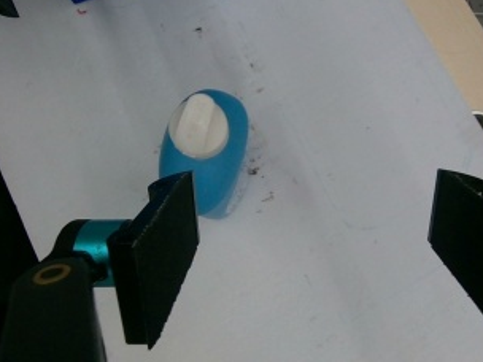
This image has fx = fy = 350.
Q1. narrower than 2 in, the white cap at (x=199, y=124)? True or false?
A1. True

